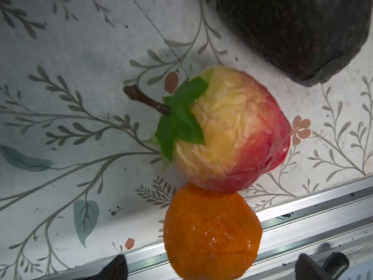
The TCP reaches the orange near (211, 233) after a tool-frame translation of 0.1 centimetres right, 1.7 centimetres up and 0.4 centimetres forward.
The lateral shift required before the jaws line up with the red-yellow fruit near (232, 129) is 0.9 centimetres right.
